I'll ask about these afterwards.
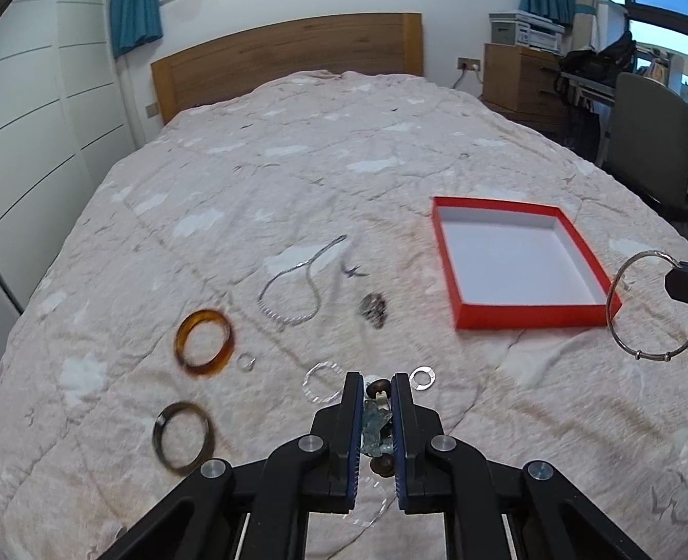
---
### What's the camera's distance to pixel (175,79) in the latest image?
Roughly 136.1 cm.

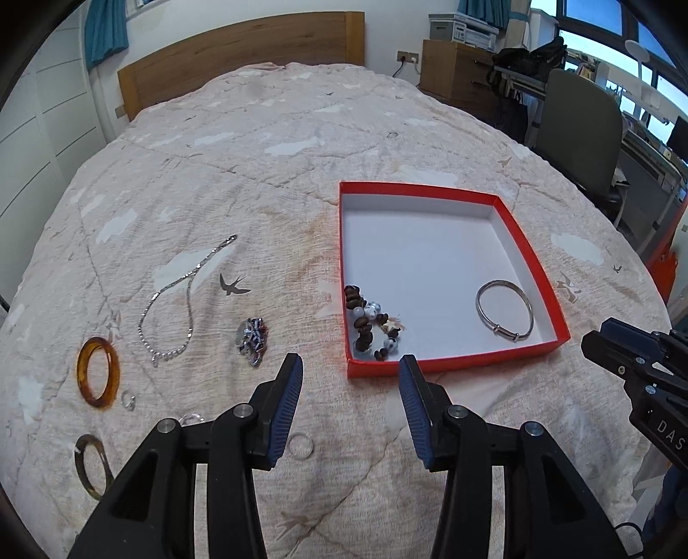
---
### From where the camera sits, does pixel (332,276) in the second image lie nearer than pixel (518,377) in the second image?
no

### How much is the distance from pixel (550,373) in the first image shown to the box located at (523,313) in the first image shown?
roughly 6.5 cm

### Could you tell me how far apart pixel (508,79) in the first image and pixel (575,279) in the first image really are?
Just about 171.7 cm.

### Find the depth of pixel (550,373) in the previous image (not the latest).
24.0 cm, roughly.

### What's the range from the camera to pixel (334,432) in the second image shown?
I'd estimate 16.9 cm.

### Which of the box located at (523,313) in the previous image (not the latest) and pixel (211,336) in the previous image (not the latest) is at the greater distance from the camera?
Pixel (211,336) in the previous image (not the latest) is further.

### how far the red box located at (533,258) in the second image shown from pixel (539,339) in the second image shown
Around 8.6 cm, point to point.

